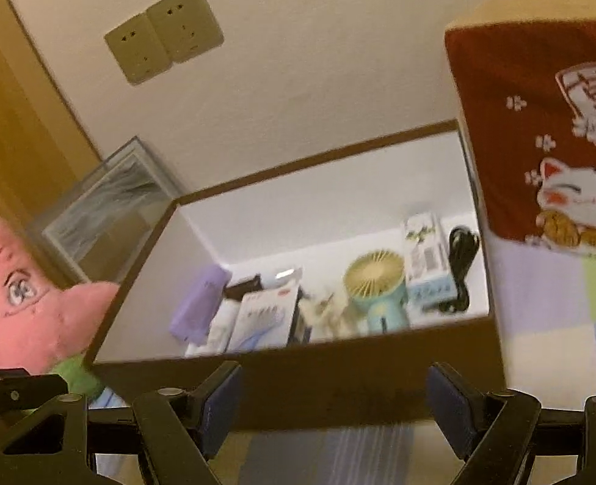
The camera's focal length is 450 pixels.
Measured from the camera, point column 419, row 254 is 40.7 centimetres away.
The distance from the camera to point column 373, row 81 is 53.9 centimetres.
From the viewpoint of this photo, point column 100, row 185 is 63.1 centimetres away.
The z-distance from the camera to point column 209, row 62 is 57.3 centimetres.
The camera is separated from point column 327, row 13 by 49.4 centimetres.
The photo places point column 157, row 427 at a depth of 8.0 centimetres.
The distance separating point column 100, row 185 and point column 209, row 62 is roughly 23.9 centimetres.
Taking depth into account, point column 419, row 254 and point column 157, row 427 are 35.6 centimetres apart.
